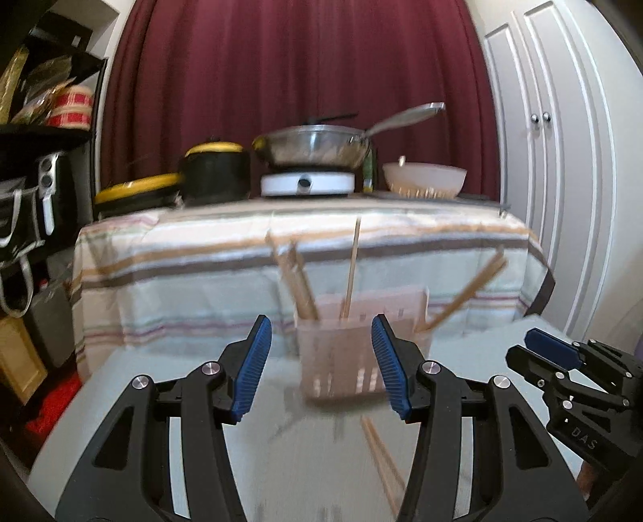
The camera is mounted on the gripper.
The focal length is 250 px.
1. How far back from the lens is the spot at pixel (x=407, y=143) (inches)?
Roughly 36.6 in
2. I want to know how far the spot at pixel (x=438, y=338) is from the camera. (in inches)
Roughly 20.9 in
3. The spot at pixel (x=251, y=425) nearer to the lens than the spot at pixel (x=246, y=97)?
Yes
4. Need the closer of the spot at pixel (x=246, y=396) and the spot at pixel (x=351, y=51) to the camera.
The spot at pixel (x=246, y=396)
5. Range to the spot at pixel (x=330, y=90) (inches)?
Roughly 32.7 in
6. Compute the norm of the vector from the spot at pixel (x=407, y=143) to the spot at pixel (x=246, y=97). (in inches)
Roughly 27.6 in
